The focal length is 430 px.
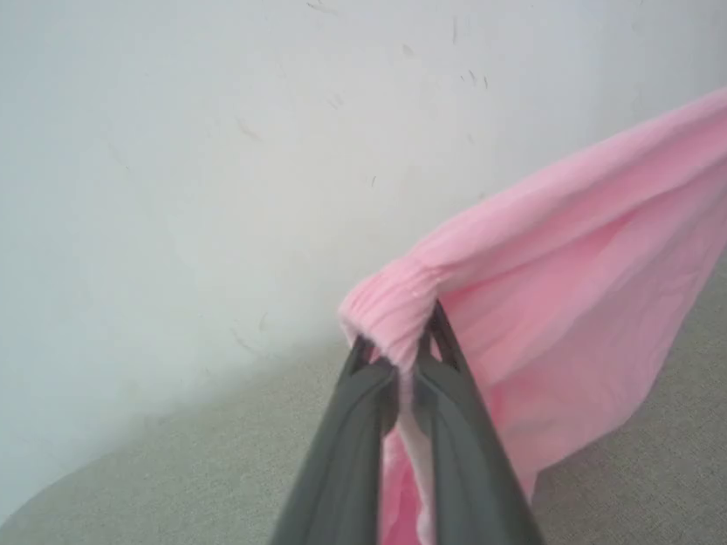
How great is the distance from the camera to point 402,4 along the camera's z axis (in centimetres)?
44.7

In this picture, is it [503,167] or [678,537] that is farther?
[503,167]

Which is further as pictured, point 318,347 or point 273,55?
point 318,347

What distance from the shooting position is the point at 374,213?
1.860 ft

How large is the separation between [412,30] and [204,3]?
21.2cm

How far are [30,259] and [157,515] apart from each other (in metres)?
0.295

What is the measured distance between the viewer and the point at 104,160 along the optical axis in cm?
45.6

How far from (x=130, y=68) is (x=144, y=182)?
4.46 inches

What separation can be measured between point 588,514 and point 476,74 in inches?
18.40

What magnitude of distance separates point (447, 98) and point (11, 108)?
439mm

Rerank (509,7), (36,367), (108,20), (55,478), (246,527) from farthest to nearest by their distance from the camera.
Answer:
1. (55,478)
2. (36,367)
3. (509,7)
4. (108,20)
5. (246,527)

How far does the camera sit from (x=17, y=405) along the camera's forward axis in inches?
22.18

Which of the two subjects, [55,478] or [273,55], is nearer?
[273,55]

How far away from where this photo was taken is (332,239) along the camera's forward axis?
0.569 metres

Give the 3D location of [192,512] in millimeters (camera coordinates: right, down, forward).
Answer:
(-137, 194, 376)

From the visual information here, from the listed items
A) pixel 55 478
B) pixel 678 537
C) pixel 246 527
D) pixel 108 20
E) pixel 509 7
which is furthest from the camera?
pixel 55 478

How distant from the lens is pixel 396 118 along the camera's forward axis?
20.08 inches

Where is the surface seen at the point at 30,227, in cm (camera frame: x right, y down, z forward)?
(-33.5, -4.7, 46.9)

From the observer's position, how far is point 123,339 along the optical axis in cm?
55.8

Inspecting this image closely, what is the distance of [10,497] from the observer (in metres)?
0.627

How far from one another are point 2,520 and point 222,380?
0.353 m

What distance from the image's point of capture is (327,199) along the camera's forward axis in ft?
1.769

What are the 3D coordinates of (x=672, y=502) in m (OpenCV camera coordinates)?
(0.198, 0.150, 0.258)
